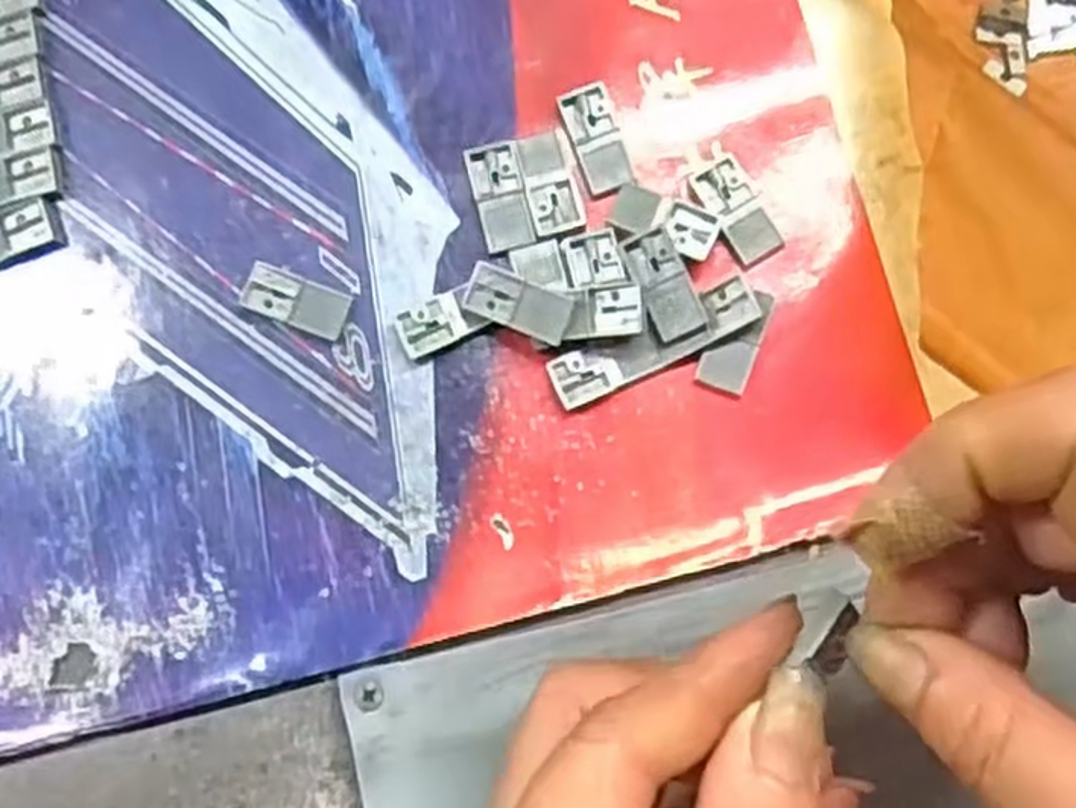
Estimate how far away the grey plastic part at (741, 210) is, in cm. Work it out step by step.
Edge pixels: (707, 163), (766, 257)
Real span ≈ 2.9 cm
Span in the image = √((766 - 707)² + (257 - 163)²) = 111 px
Focal length ≈ 1070 px
Distance = focal length × real span / span in the image = 1070 × 2.9 / 111 = 28.0 cm
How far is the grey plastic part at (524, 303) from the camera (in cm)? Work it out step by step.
Edge pixels: (468, 282), (568, 325)
Real span ≈ 2.8 cm
Span in the image = √((568 - 468)² + (325 - 282)²) = 109 px
Distance = focal length × real span / span in the image = 1070 × 2.8 / 109 = 27.5 cm
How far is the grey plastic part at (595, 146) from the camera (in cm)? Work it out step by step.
Edge pixels: (577, 88), (617, 191)
Real span ≈ 2.9 cm
Span in the image = √((617 - 577)² + (191 - 88)²) = 110 px
Distance = focal length × real span / span in the image = 1070 × 2.9 / 110 = 28.2 cm
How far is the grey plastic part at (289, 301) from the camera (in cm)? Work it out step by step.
Edge pixels: (245, 282), (347, 321)
Real span ≈ 2.9 cm
Span in the image = √((347 - 245)² + (321 - 282)²) = 109 px
Distance = focal length × real span / span in the image = 1070 × 2.9 / 109 = 28.5 cm
